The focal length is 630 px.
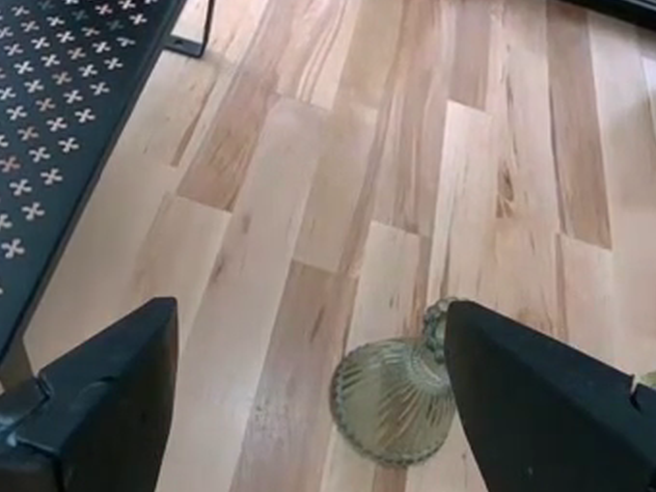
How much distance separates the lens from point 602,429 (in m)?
0.070

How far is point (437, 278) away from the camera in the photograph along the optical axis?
0.417 metres

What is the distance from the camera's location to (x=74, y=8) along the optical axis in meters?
0.264

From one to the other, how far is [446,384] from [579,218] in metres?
0.217

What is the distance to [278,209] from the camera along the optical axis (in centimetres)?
41.0

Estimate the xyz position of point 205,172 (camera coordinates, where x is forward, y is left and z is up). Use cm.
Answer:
(40.9, 8.2, 4.9)

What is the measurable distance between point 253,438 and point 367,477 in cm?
6.3

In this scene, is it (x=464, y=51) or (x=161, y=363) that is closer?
(x=161, y=363)

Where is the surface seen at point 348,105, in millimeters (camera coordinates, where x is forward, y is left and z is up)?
(483, -14, 108)

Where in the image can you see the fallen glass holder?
(396, 398)

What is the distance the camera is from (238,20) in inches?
19.78

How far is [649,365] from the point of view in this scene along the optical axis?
0.430 metres

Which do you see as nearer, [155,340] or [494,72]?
[155,340]

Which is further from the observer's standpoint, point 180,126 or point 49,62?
point 180,126

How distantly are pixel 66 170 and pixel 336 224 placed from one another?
0.223 metres

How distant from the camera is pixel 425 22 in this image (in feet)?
1.877

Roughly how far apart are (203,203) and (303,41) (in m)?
0.193

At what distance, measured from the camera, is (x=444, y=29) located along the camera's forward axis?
22.62 inches
